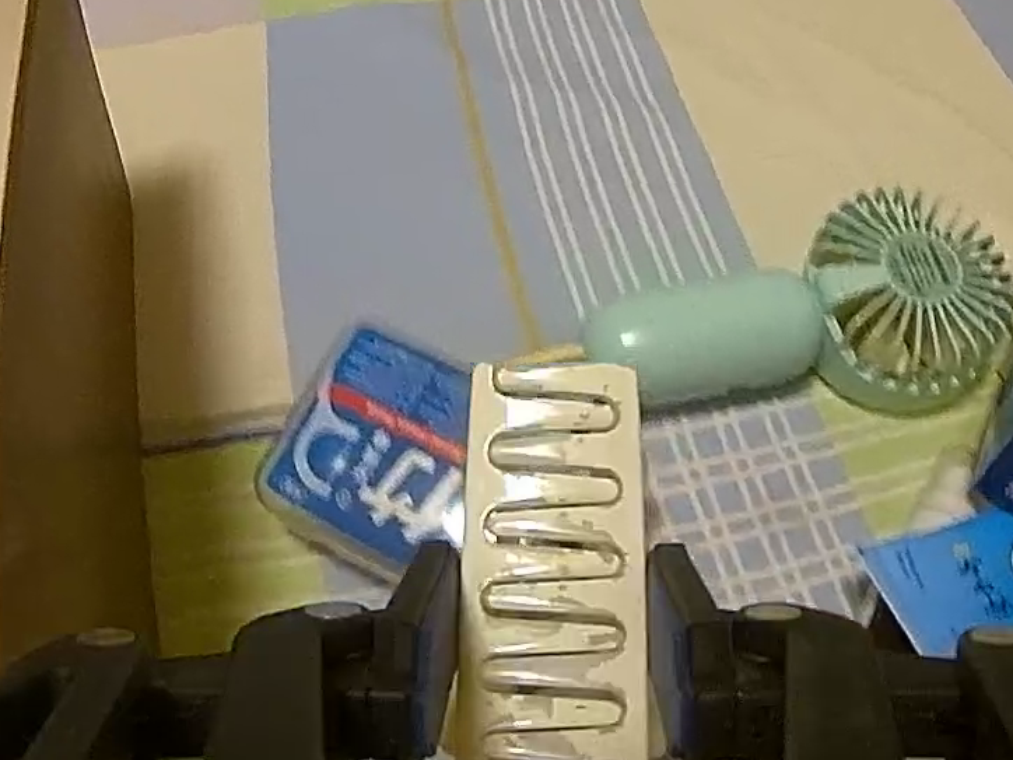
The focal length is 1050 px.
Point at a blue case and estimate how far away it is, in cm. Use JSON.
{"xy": [368, 461], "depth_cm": 24.4}
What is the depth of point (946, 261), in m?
0.293
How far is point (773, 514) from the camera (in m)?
0.281
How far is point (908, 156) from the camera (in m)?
0.368
